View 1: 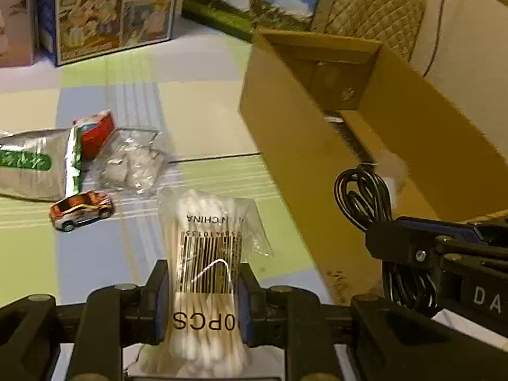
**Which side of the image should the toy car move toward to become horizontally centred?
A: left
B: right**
B

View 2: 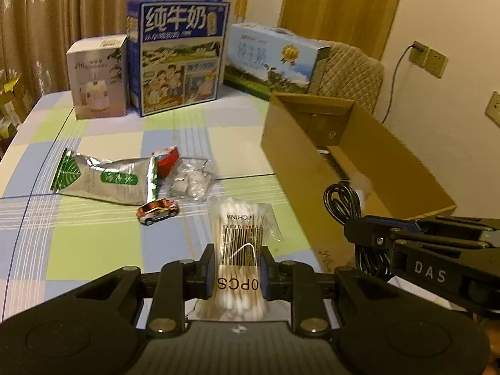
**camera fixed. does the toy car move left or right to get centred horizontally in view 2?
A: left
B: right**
B

